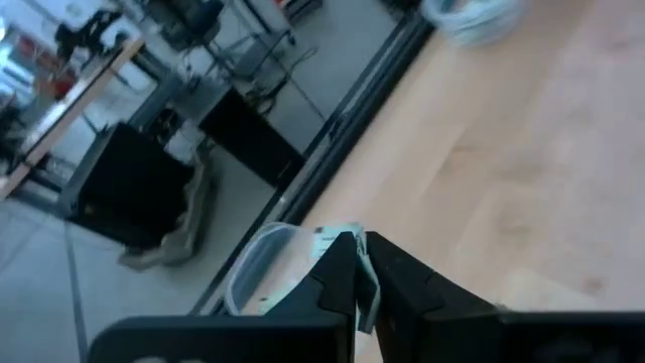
> Please estimate the fingertips' distance from the pale mint-green packet near (365, 292).
It's 1.0 inches.
